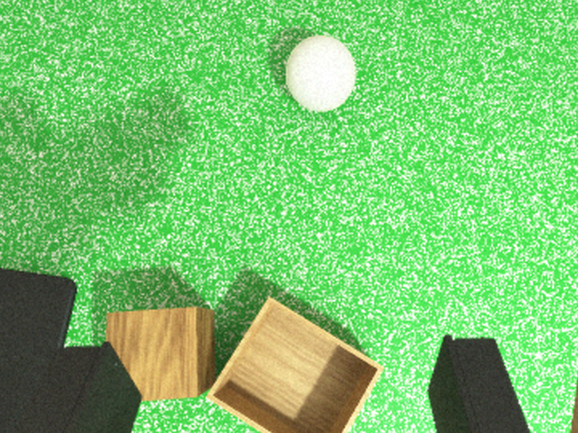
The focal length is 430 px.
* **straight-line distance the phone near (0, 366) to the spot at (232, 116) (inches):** 10
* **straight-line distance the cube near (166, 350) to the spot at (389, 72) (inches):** 12
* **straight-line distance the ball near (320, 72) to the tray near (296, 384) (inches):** 9
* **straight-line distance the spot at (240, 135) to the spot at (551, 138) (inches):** 11
